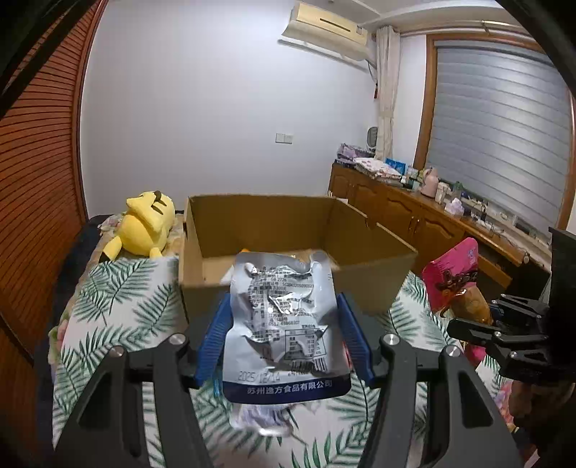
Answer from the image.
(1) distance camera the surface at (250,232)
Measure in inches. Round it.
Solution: 17
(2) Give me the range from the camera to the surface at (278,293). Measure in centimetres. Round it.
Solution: 11
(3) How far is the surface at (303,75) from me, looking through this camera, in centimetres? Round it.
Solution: 168
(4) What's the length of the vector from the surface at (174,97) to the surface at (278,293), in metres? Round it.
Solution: 1.98
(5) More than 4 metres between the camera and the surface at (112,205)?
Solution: no
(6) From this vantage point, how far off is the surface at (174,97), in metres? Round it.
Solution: 1.38
